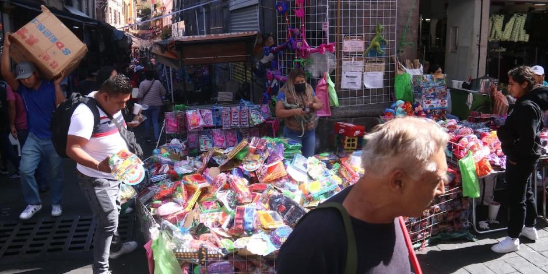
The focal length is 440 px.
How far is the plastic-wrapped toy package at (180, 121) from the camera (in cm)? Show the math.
Endpoints: (180, 111), (182, 133)
Physical size: about 32.9 cm
Apparent size = sqrt((182 - 180)^2 + (133 - 111)^2) = 22 px
Depth = focal length * physical size / apparent size = 440 * 32.9 / 22 = 658.0 cm
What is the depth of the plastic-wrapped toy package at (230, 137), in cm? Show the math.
Endpoints: (230, 129), (230, 147)
Physical size: about 27.5 cm
Apparent size = 147 - 129 = 18 px
Depth = focal length * physical size / apparent size = 440 * 27.5 / 18 = 672.2 cm
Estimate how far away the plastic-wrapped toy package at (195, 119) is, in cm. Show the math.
Endpoints: (192, 109), (196, 129)
Physical size: about 29.4 cm
Apparent size = sqrt((196 - 192)^2 + (129 - 109)^2) = 20 px
Depth = focal length * physical size / apparent size = 440 * 29.4 / 20 = 646.8 cm
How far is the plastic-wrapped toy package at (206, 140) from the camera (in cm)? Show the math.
Endpoints: (206, 130), (206, 151)
Physical size: about 31.4 cm
Apparent size = 151 - 130 = 21 px
Depth = focal length * physical size / apparent size = 440 * 31.4 / 21 = 657.9 cm
